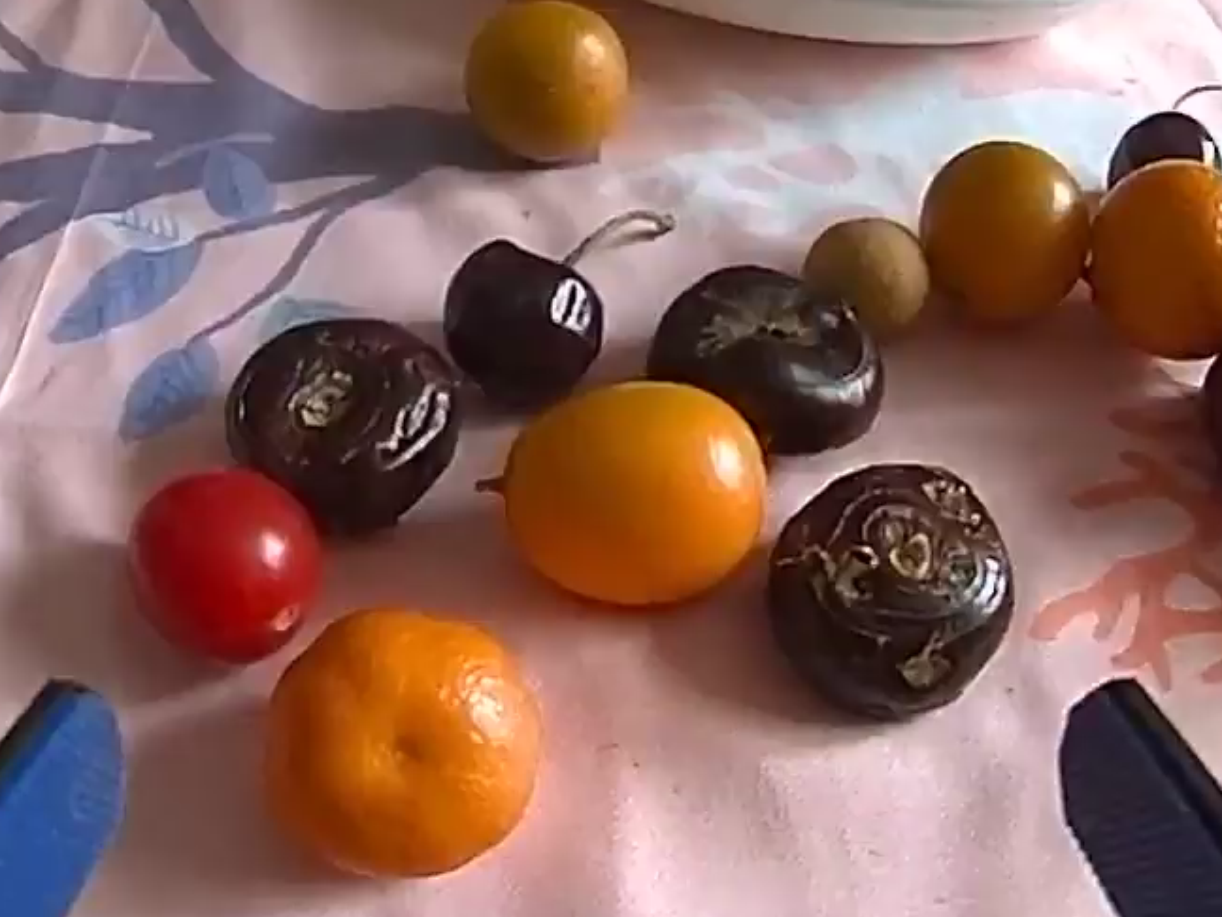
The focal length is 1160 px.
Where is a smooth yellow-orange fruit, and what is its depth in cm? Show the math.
Location: (636, 491)
Opposite edges: (500, 494), (766, 494)
Size in pixels = 766 − 500 = 266 px
Real size ≈ 4.0 cm
Distance = focal length × real size ÷ size in pixels = 1160 × 4.0 ÷ 266 = 17.4 cm
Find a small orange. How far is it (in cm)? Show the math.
Location: (404, 740)
Opposite edges: (266, 742), (544, 742)
Size in pixels = 544 − 266 = 278 px
Real size ≈ 3.7 cm
Distance = focal length × real size ÷ size in pixels = 1160 × 3.7 ÷ 278 = 15.4 cm
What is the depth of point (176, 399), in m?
0.21
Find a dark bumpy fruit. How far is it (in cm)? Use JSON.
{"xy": [891, 589], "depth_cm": 16.7}
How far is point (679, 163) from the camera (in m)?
0.26
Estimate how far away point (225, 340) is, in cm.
22.5
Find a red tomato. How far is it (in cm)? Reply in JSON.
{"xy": [225, 561], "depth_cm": 16.5}
